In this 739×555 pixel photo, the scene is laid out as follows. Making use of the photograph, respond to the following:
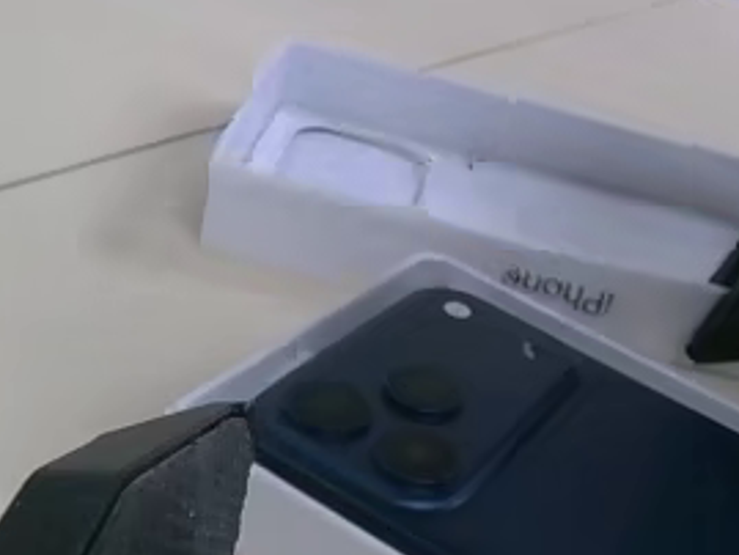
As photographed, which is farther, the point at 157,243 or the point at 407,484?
the point at 157,243

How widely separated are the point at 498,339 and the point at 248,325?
0.191 ft

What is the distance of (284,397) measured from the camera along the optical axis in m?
0.198

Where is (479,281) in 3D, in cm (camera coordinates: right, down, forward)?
(2.6, 0.1, 25.1)

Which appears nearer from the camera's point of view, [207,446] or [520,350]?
[207,446]

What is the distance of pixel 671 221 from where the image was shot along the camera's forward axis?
33.5cm

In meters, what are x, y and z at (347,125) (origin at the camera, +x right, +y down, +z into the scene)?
(-0.006, -0.047, 0.349)

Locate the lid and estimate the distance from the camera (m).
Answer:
(460, 182), 0.335 m

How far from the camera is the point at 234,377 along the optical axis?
202mm

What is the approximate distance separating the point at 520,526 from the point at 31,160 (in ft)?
0.575

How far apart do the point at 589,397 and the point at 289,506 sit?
7.2cm

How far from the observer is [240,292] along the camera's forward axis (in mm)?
263

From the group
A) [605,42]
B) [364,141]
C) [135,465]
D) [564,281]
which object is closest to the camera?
[135,465]

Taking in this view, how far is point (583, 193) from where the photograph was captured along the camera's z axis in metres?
0.341

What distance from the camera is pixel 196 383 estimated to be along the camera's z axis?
0.228m

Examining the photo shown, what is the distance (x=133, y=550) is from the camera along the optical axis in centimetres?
7.6

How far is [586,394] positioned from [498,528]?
0.050 meters

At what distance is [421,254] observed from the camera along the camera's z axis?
0.271 metres
